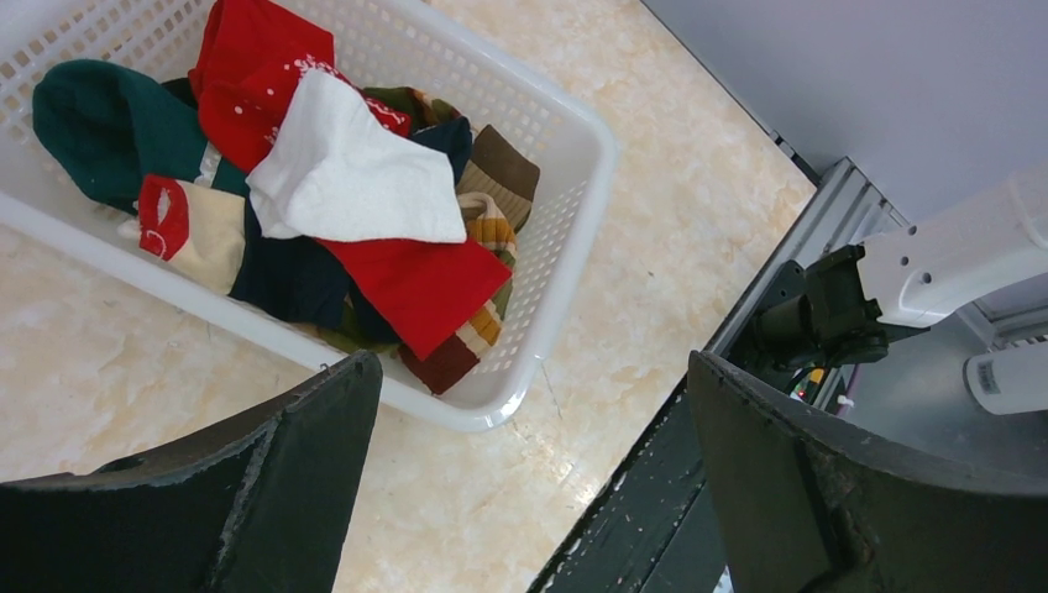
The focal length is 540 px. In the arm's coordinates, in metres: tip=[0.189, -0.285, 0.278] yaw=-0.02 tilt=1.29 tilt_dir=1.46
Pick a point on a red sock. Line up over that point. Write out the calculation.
Red sock: pixel (419, 284)
Going straight down, the gripper lands at: (412, 462)
Error right in the image ≈ -0.015 m
Error up in the image ≈ 0.100 m
Image right, in the arm's axes = (cos(yaw), sin(yaw)) = (cos(-0.02), sin(-0.02)) = (1.000, -0.020)
Image up, in the arm's axes = (-sin(yaw), cos(yaw)) = (0.020, 1.000)
Move = error right · image right + error up · image up = -0.015 · (1.000, -0.020) + 0.100 · (0.020, 1.000) = (-0.013, 0.100) m
Goal = tip + move = (0.189, -0.285) + (-0.013, 0.100) = (0.176, -0.185) m
Length of the move = √((-0.013)² + 0.100²) = 0.101 m
Lined up before the move (within 0.02 m)? 0.101 ≥ 0.02, so no
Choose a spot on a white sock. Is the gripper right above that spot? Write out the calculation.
White sock: pixel (351, 179)
Going straight down, the gripper lands at: (412, 462)
Error right in the image ≈ -0.064 m
Error up in the image ≈ 0.140 m
Image right, in the arm's axes = (cos(yaw), sin(yaw)) = (cos(-0.02), sin(-0.02)) = (1.000, -0.020)
Image up, in the arm's axes = (-sin(yaw), cos(yaw)) = (0.020, 1.000)
Move = error right · image right + error up · image up = -0.064 · (1.000, -0.020) + 0.140 · (0.020, 1.000) = (-0.061, 0.141) m
Goal = tip + move = (0.189, -0.285) + (-0.061, 0.141) = (0.128, -0.144) m
Length of the move = √((-0.061)² + 0.141²) = 0.154 m
Lined up (within 0.02 m)? 0.154 ≥ 0.02, so no
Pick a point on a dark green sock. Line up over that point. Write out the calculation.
Dark green sock: pixel (93, 124)
Going straight down, the gripper lands at: (412, 462)
Error right in the image ≈ -0.218 m
Error up in the image ≈ 0.179 m
Image right, in the arm's axes = (cos(yaw), sin(yaw)) = (cos(-0.02), sin(-0.02)) = (1.000, -0.020)
Image up, in the arm's axes = (-sin(yaw), cos(yaw)) = (0.020, 1.000)
Move = error right · image right + error up · image up = -0.218 · (1.000, -0.020) + 0.179 · (0.020, 1.000) = (-0.214, 0.183) m
Goal = tip + move = (0.189, -0.285) + (-0.214, 0.183) = (-0.025, -0.102) m
Length of the move = √((-0.214)² + 0.183²) = 0.282 m
Lined up before the move (within 0.02 m)? 0.282 ≥ 0.02, so no
